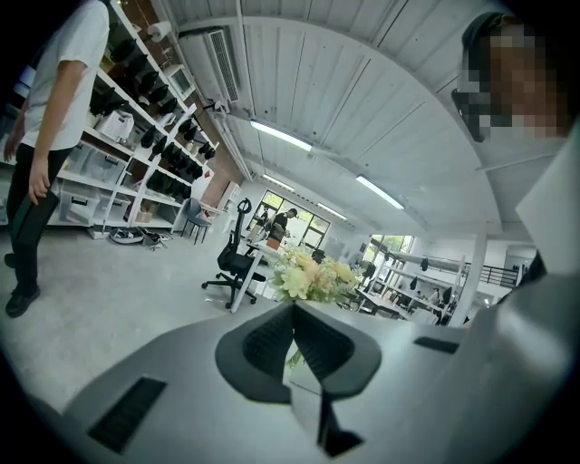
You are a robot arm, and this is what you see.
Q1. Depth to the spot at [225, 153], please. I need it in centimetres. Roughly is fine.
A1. It's about 356 cm away.

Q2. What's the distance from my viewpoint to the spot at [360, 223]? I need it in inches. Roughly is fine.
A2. That's 182 in.

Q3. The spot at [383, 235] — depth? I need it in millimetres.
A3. Depth: 4204 mm.

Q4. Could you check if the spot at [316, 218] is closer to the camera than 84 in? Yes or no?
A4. No

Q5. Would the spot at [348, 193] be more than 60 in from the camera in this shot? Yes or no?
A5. Yes

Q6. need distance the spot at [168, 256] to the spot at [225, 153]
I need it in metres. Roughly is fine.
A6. About 3.43 m.

